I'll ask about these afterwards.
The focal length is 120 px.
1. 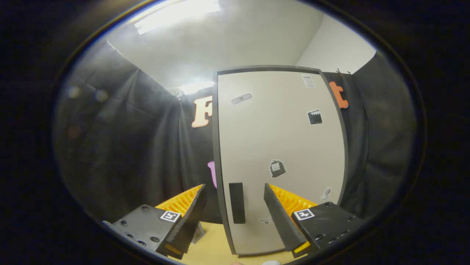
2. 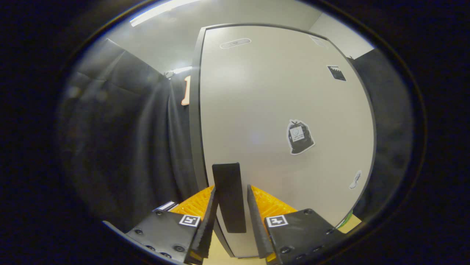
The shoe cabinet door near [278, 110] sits 146 millimeters from the camera.
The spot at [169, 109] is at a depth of 800 millimeters.
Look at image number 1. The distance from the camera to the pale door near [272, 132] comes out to 263 millimeters.
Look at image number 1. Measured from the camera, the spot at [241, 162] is 260 millimeters away.
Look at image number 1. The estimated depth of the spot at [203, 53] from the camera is 1327 millimeters.
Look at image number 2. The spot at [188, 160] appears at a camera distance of 733 millimeters.
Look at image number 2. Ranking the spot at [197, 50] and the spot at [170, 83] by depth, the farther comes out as the spot at [170, 83].
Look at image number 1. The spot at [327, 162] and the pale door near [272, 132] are 172 millimeters apart.
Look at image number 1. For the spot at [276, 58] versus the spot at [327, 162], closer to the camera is the spot at [327, 162].
